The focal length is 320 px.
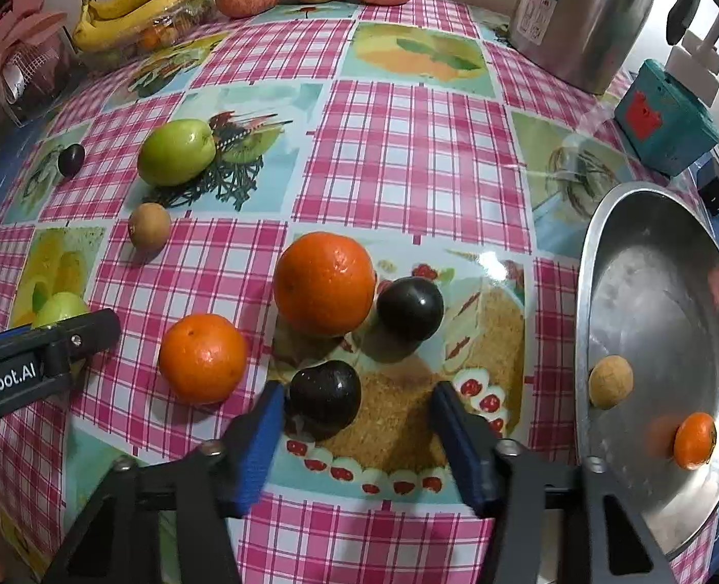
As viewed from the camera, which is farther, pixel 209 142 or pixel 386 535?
pixel 209 142

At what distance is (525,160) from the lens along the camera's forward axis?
0.531ft

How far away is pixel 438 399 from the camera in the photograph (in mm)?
105

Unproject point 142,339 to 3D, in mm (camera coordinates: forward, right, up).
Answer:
(129, -109, -22)

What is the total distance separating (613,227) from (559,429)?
0.11 metres

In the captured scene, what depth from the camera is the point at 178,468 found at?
0.06m

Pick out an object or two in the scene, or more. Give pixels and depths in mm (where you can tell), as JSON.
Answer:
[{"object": "dark plum", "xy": [325, 392], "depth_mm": 106}, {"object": "brown fruit", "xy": [611, 381], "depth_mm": 104}, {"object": "steel kettle", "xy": [583, 11]}, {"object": "teal box", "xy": [665, 113]}, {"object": "steel bowl", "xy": [665, 282]}]

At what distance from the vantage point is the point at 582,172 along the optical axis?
162 mm

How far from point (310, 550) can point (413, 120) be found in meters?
0.23

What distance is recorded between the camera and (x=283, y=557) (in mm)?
96

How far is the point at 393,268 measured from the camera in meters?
0.14

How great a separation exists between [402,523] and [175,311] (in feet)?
0.46

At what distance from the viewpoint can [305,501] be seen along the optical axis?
0.11 meters

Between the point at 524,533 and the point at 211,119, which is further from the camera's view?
the point at 211,119

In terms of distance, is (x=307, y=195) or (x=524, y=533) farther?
(x=307, y=195)

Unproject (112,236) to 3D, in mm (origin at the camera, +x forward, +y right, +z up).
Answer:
(149, -153, 37)

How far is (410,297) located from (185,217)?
12.7 centimetres

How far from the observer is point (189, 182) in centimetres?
15.8
